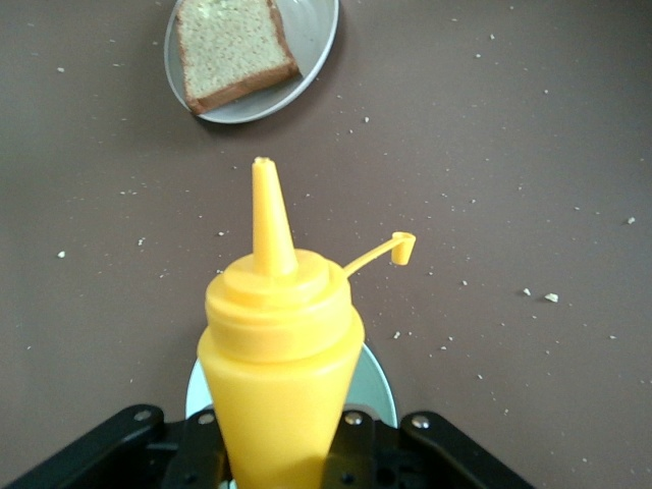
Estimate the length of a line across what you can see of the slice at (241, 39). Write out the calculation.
Actual span ≈ 10.9 cm
Edges: (181, 60), (282, 26)
Span in pixels = √((282 - 181)² + (60 - 26)²) = 107 px
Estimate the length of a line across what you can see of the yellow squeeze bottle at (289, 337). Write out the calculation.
Actual span ≈ 4.1 cm
Edges: (206, 305), (355, 364)
Span in pixels = √((355 - 206)² + (364 - 305)²) = 160 px
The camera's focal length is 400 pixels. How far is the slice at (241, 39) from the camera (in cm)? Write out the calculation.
Distance from the camera = focal length · actual span / span in pixels = 400 · 10.9 / 107 = 40.7 cm
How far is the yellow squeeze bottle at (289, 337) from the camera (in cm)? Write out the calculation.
Distance from the camera = focal length · actual span / span in pixels = 400 · 4.1 / 160 = 10.2 cm
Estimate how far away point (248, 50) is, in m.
0.38
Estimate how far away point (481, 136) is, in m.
0.33
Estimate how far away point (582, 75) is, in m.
0.31
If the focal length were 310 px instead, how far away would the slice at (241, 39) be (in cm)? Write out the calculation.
Distance from the camera = focal length · actual span / span in pixels = 310 · 10.9 / 107 = 31.6 cm
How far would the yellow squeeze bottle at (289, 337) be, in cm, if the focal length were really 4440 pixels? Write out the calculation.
Distance from the camera = focal length · actual span / span in pixels = 4440 · 4.1 / 160 = 113.8 cm
